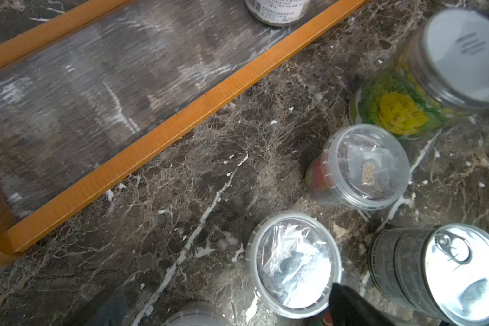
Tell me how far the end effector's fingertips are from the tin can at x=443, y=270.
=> Approximately 183 mm.
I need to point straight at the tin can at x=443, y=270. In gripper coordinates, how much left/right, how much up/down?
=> 168 mm to the right; 49 mm down.
